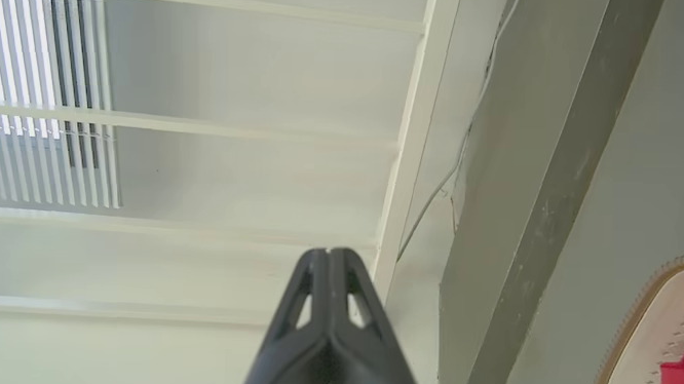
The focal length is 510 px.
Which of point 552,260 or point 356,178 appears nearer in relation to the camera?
point 552,260

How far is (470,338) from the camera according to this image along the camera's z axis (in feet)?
3.060

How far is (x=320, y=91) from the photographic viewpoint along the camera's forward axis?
41.12 inches

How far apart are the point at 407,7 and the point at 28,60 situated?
2.212 feet

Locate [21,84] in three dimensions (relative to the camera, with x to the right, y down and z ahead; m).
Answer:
(-0.535, -0.180, 0.817)

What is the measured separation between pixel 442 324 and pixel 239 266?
0.451 m

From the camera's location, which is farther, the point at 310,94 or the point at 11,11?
the point at 310,94

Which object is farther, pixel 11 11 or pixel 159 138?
pixel 159 138

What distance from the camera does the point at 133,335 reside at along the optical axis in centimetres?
96.6

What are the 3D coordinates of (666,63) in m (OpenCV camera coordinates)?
(0.392, -0.155, 0.633)

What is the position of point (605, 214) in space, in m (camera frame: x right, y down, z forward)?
(0.364, 0.032, 0.713)

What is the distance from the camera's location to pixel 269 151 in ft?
3.533

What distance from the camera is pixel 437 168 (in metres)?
1.076

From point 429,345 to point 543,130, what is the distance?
0.541 meters

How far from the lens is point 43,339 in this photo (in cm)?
93.4

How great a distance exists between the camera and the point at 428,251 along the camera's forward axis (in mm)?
1119

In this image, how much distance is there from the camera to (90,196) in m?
0.984

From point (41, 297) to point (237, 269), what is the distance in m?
0.390

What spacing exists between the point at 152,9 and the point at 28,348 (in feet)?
2.276

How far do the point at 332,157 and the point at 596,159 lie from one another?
1.714 ft

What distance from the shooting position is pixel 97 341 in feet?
3.117
